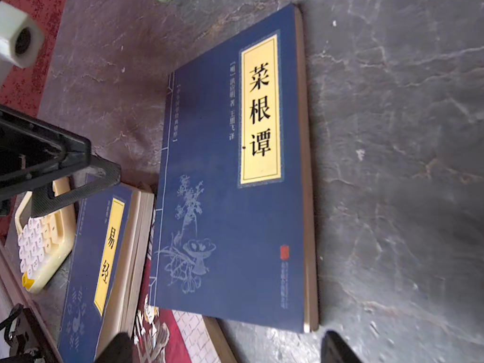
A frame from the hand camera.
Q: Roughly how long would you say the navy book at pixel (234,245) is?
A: 7 inches
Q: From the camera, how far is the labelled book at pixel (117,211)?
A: 11 inches
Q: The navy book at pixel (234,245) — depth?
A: 8 inches
